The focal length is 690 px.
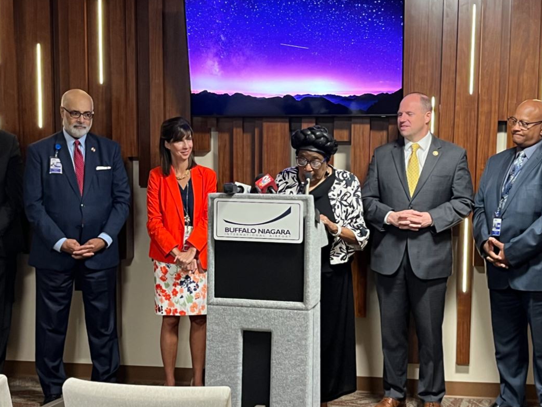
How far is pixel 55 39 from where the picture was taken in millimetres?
4908

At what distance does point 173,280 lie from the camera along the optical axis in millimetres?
4300

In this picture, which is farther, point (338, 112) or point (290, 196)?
point (338, 112)

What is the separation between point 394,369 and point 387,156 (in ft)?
4.45

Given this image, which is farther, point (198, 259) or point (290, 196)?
point (198, 259)

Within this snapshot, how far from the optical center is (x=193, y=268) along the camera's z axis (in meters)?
4.24

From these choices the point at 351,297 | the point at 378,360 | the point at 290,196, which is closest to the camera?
the point at 290,196

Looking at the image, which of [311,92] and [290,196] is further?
[311,92]

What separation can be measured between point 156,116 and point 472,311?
8.38 feet

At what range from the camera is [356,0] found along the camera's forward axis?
14.6 ft

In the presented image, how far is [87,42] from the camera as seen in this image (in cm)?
486

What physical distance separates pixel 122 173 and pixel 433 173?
2.00 metres

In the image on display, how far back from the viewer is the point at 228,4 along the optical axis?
4.56 metres

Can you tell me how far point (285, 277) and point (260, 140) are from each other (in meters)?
2.20

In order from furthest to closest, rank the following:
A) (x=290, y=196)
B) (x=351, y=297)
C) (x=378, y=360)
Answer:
(x=378, y=360)
(x=351, y=297)
(x=290, y=196)

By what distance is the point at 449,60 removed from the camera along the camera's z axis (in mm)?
4585

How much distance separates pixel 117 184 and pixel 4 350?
1401 millimetres

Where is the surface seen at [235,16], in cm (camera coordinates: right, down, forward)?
(-23, -124, 458)

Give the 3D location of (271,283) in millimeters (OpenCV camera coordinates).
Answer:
(2, 318, 2755)

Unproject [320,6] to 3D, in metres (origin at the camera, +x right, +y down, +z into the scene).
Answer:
(0.32, -1.27, 4.50)

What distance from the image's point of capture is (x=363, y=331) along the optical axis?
4845mm

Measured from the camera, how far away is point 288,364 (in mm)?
2710

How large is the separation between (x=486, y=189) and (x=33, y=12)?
10.9ft
